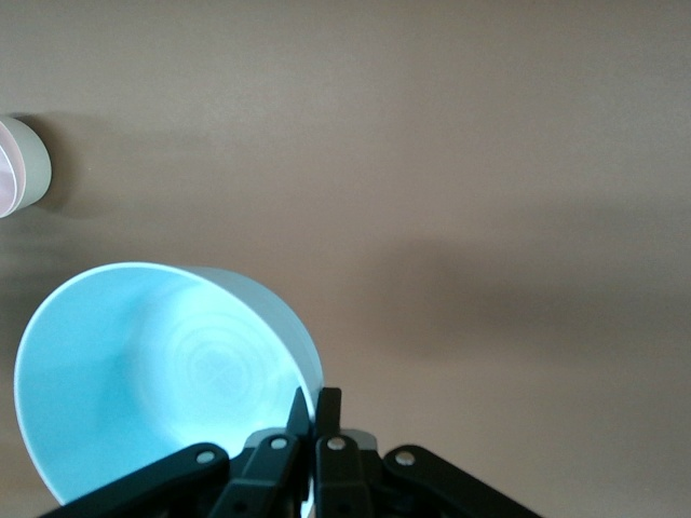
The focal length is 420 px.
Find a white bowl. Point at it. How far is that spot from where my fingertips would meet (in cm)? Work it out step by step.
Where the fingertips would meet: at (320, 412), depth: about 16.4 cm
White bowl: at (40, 174), depth: about 46.3 cm
Ahead = object depth - fingertip depth = 46.3 - 16.4 = 29.9 cm
Right of the fingertips: about -33.4 cm
Down from the fingertips: about -15.7 cm
Total distance = sqrt(ahead^2 + right^2 + down^2) = sqrt(29.9^2 + (-33.4)^2 + (-15.7)^2) = 47.5 cm
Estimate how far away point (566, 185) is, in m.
0.386
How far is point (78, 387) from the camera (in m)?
0.176
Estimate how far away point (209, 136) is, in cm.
43.5
